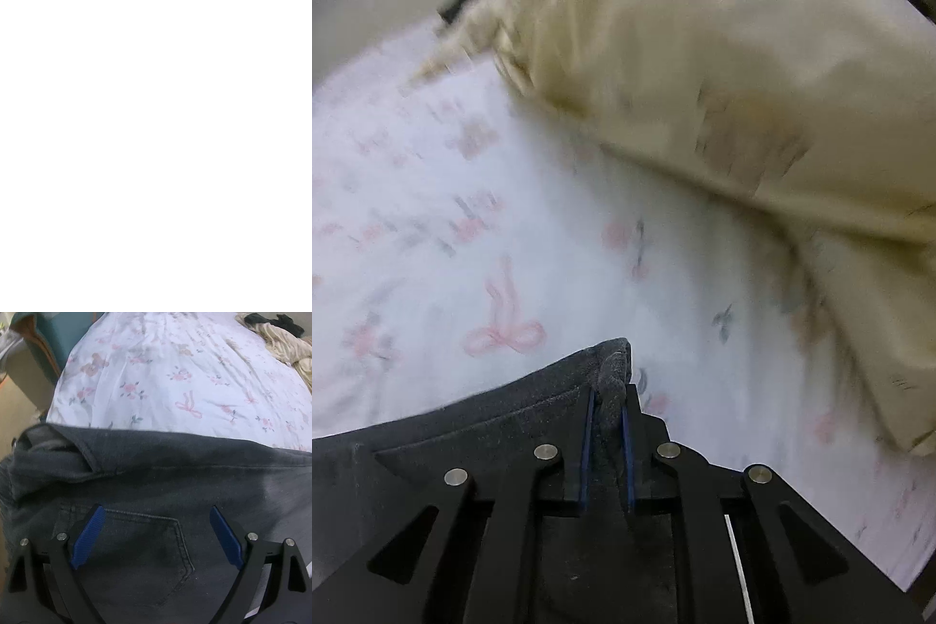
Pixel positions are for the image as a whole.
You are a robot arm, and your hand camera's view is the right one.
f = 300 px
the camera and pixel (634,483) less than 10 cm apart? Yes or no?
Yes.
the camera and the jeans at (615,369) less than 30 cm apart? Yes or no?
Yes.
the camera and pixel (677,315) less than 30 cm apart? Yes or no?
Yes.
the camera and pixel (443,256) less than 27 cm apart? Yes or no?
Yes.
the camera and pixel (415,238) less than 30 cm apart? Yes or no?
Yes.
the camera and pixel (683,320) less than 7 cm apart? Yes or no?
No.
